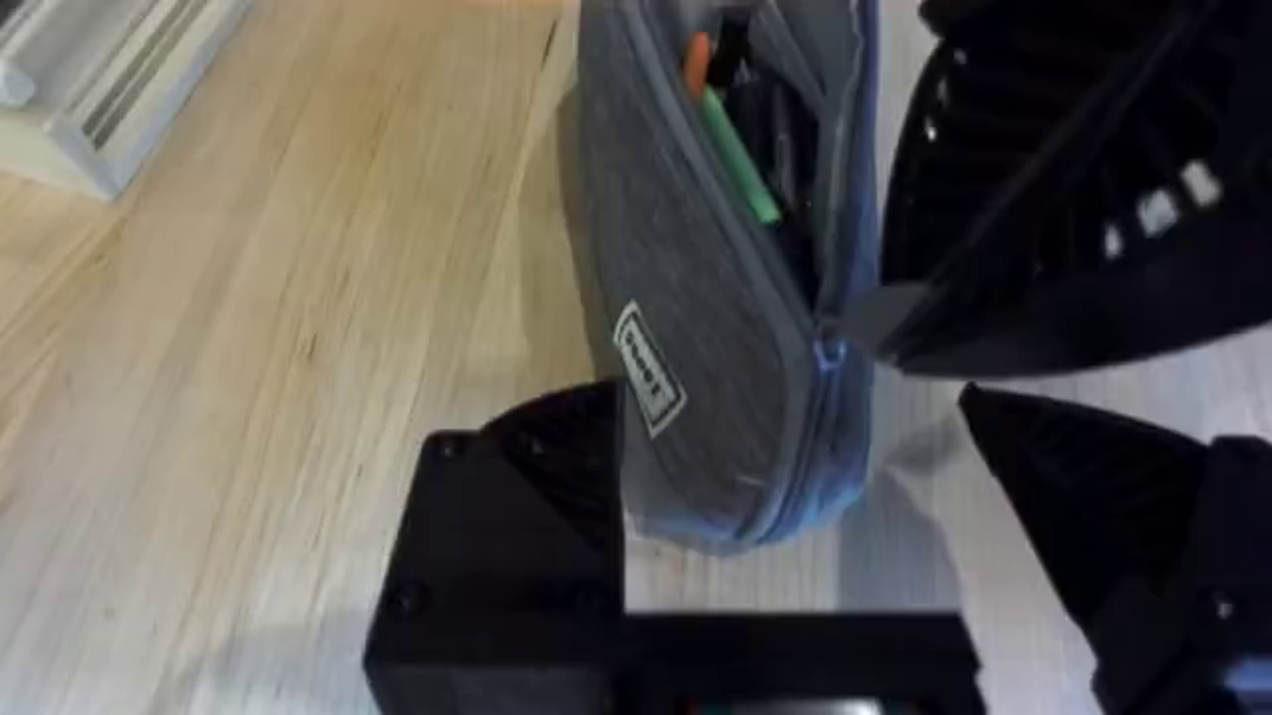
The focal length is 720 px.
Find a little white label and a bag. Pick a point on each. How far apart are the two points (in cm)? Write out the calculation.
Little white label: at (656, 386), depth ≈ 21.5 cm
Bag: at (748, 374), depth ≈ 20.7 cm
Difference across the image ≈ 2.6 cm
Depth difference = 21.5 - 20.7 = 0.8 cm
Straight-line distance = √(difference across the image² + depth difference²) = √(2.6² + 0.8²) = 2.7 cm
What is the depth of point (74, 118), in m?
0.261
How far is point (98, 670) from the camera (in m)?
0.221
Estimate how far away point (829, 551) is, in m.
0.264
